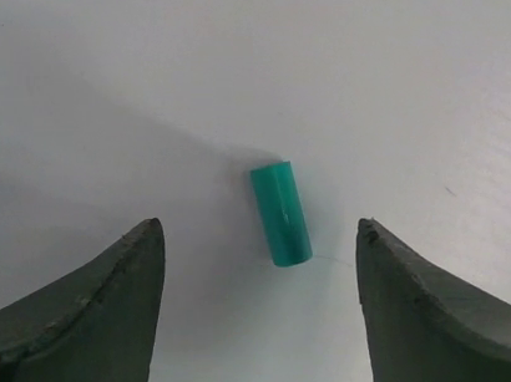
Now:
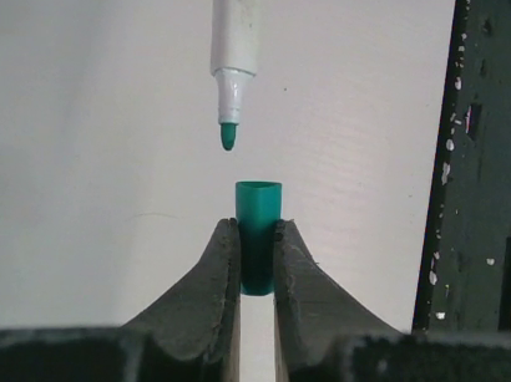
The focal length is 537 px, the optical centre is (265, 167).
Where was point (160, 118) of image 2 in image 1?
[356, 126]
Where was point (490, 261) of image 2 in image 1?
out of view
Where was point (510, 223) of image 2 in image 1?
out of view
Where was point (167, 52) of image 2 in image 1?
[383, 32]
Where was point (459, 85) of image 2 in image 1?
out of view
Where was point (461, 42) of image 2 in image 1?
out of view
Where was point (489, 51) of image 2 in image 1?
out of view
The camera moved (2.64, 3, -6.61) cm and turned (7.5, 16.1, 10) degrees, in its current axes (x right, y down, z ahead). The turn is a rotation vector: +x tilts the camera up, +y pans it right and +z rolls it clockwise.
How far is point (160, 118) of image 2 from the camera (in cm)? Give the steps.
Same point in image 1: (356, 126)
Lens distortion: small
Without the rotation = (356, 126) rotated by (-7.5, -16.1, -10) degrees = (202, 195)
Disparity in y = 195 - 118 = 77 px
Pixels from centre = 195 - 167 = 28 px
Depth = (focal length * move down - pixels from centre * move ahead) / disparity = (537 * 3 - 28 * (-6.61)) / 77 = (1611 - (-185.08)) / 77 = 1796.08 / 77 = 23.3 cm
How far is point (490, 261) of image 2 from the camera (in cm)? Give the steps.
Same point in image 1: out of view, so can't triangulate
Depth: about 26.4 cm
